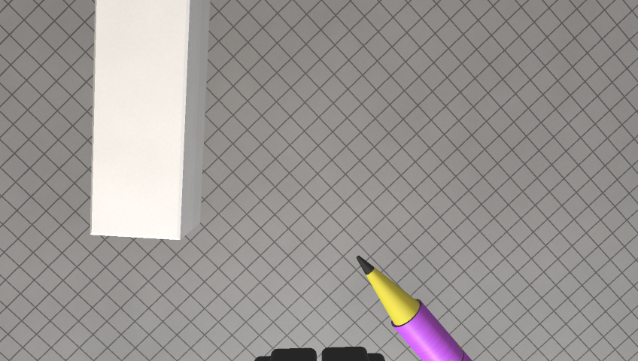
Kindly provide the distance between the spot at x=499, y=239 and the block at x=148, y=116.
=> 6.6 in
Of the block at x=148, y=116 and the spot at x=570, y=271, is the latter farther from the camera?
=> Yes
What's the spatial distance between the spot at x=570, y=271 and the spot at x=231, y=107?
=> 7.2 in
Not the pixel distance, the real one: how far is the spot at x=582, y=131 from the spot at x=595, y=268?
=> 2.7 in
What's the range from the camera to the spot at x=600, y=258?
=> 8.7 in
What's the as-the-crow-flies distance from the spot at x=32, y=259 to the spot at x=600, y=258?
=> 10.7 in
Guess how far the spot at x=595, y=268 is from the lens.
=> 8.7 in
Estimate the camera's range to the spot at x=582, y=131.
=> 8.4 in
